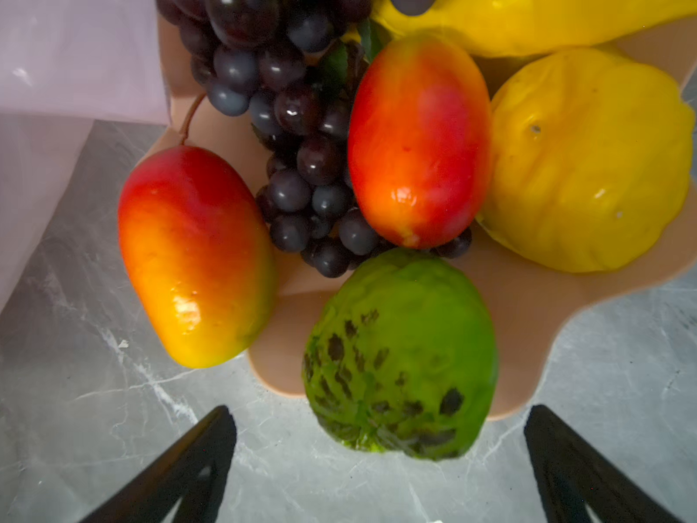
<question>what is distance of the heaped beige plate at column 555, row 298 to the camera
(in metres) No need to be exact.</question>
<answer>Around 0.14 m</answer>
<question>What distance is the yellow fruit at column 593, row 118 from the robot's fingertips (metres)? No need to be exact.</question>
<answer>Around 0.11 m</answer>
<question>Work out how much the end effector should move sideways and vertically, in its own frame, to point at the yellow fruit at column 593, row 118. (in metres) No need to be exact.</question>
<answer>Right by 0.06 m, up by 0.08 m</answer>
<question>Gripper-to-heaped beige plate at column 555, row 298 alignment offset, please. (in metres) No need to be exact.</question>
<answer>Right by 0.08 m, up by 0.01 m</answer>
